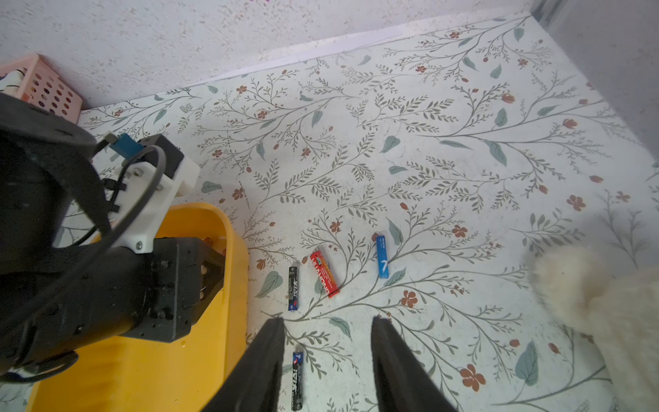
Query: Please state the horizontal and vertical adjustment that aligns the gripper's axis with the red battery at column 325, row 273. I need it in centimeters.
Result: left by 0.3 centimeters and down by 8.5 centimeters
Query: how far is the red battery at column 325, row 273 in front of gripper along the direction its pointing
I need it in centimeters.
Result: around 12.5 centimeters
